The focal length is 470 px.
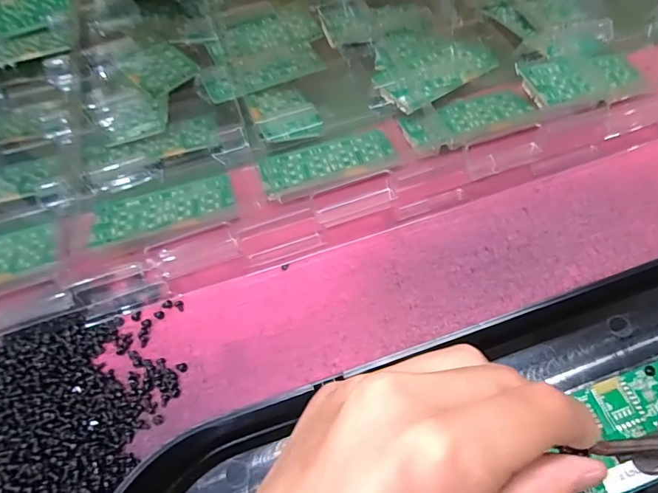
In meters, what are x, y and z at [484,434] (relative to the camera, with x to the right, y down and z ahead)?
(0.040, 0.048, 0.119)

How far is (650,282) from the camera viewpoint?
0.830 ft

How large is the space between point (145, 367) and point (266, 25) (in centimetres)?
30.0

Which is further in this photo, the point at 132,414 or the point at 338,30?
the point at 338,30

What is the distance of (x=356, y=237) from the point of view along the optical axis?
0.306 m

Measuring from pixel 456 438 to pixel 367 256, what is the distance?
0.188 m

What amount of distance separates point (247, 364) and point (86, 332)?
3.94 inches

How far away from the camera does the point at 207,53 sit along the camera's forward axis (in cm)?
41.9

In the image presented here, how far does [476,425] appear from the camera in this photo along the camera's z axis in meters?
0.120

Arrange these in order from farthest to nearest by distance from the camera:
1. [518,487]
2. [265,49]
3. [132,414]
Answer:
1. [265,49]
2. [132,414]
3. [518,487]

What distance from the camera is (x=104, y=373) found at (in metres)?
0.279

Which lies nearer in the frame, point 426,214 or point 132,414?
point 132,414

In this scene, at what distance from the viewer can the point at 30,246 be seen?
321 millimetres

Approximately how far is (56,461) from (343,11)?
38.8cm

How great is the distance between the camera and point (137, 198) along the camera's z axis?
1.105 ft

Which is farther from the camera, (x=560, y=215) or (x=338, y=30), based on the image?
(x=338, y=30)

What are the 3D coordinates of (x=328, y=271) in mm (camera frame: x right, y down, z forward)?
(0, 16, 298)

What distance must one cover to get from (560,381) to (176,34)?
15.83 inches

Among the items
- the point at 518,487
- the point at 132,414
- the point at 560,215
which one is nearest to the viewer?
the point at 518,487

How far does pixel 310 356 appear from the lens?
10.67 inches

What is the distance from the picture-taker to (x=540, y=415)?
0.418 feet

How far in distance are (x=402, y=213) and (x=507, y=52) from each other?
0.569 feet

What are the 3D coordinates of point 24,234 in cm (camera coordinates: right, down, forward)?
(-20.2, -0.8, 32.9)
